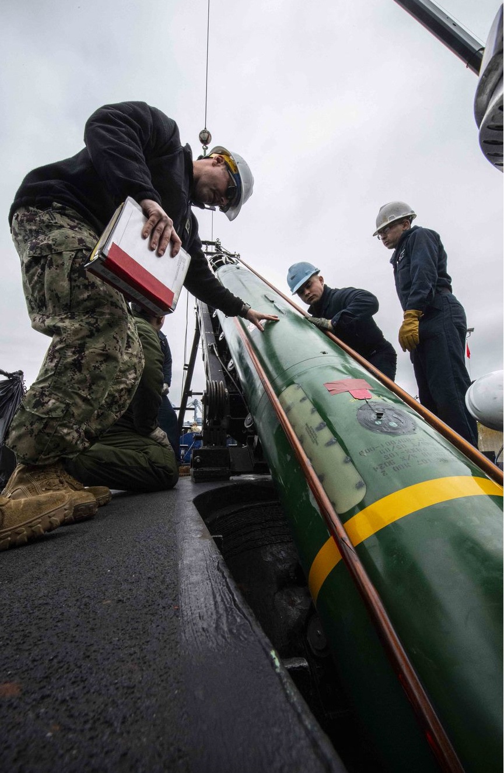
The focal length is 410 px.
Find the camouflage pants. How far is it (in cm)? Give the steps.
Location: (76, 343)
Edges: (60, 206), (76, 454)
Span in the image = sqrt((76 - 60)**2 + (454 - 206)**2) = 249 px
Real span ~ 65.7 cm
Depth = focal length * real span / span in the image = 410 * 65.7 / 249 = 108.2 cm
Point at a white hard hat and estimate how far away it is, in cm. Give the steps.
Location: (239, 178)
Edges: (230, 151), (234, 218)
Span in the image = sqrt((234 - 230)**2 + (218 - 151)**2) = 67 px
Real span ~ 26.5 cm
Depth = focal length * real span / span in the image = 410 * 26.5 / 67 = 162.2 cm
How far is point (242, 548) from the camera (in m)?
1.382
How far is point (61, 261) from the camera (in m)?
1.064
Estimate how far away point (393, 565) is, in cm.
70.0
